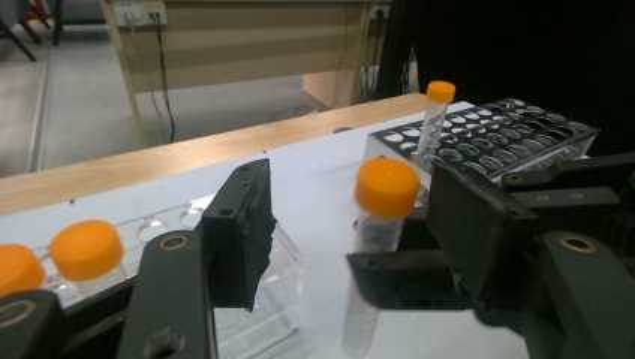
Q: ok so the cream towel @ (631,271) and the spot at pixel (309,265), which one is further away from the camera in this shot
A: The camera can't see the cream towel from here.
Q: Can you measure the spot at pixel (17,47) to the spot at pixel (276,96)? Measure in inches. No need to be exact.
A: 92 in
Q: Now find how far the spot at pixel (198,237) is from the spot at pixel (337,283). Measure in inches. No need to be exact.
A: 8 in
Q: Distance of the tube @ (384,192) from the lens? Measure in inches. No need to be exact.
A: 4 in
